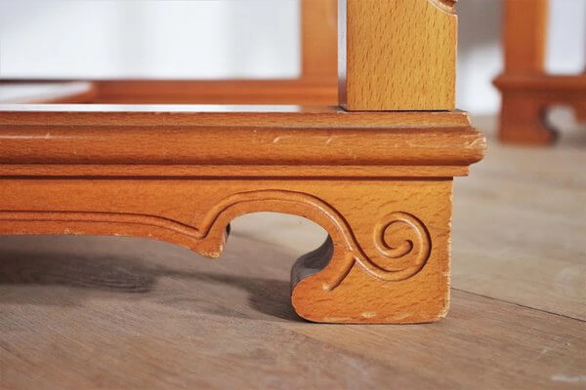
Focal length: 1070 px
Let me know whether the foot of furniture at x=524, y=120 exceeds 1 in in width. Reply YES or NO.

YES

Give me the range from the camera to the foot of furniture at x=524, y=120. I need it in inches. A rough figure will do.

It's about 52 in away.

